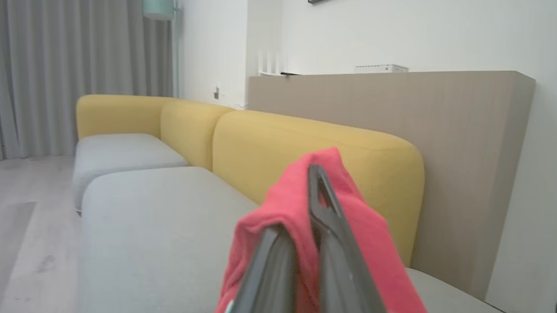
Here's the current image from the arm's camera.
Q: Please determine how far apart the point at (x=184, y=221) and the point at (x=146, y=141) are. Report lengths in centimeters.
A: 147.2 cm
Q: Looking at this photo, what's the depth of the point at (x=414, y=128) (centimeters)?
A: Maybe 89.5 cm.
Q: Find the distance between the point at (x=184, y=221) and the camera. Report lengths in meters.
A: It's 0.866 m away.
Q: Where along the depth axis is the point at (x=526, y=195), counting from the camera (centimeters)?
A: Close to 82.6 cm.
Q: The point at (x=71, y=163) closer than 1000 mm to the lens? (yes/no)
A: No
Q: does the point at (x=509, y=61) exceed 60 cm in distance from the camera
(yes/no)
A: Yes
